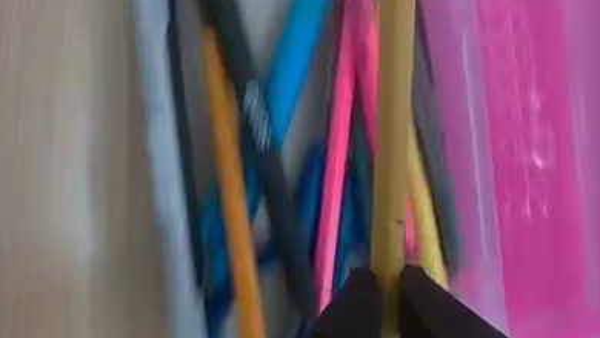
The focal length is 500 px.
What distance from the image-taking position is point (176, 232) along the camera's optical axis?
0.132 m

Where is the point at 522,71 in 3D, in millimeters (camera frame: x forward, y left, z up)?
(274, -124, 54)

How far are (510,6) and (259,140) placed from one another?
7.34 inches

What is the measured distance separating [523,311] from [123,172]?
21.5 cm

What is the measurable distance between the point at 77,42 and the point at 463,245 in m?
0.160

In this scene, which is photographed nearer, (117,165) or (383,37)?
(383,37)

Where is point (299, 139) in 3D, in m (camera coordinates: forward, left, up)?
(0.191, 0.000, 0.011)

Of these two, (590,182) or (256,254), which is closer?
(256,254)

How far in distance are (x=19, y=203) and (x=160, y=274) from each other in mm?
46

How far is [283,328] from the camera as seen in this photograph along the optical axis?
0.174 meters

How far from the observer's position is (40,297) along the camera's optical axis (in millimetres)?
145

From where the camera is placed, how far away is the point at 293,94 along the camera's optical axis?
0.179m

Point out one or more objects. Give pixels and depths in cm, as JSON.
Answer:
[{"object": "yellow pencil", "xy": [393, 106], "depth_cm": 9.2}]

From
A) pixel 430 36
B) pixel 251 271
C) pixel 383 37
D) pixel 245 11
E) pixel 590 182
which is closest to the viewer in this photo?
pixel 383 37

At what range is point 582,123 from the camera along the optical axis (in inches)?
11.53

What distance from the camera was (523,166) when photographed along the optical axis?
0.270 meters

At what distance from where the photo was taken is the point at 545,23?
0.289m

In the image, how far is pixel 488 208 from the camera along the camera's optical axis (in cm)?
20.2
